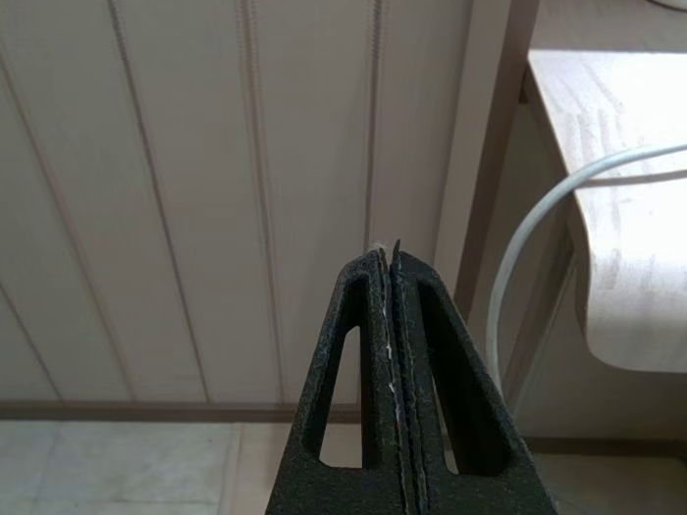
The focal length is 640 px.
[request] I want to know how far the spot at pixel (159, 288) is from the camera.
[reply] Estimated at 0.800 m.
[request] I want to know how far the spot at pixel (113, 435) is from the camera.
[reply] Estimated at 0.964 m.
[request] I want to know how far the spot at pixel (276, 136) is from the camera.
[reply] Estimated at 0.655 m.
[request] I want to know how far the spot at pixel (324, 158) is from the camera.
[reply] Estimated at 0.673 m.
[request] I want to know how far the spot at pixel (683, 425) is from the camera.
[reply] Estimated at 0.932 m.
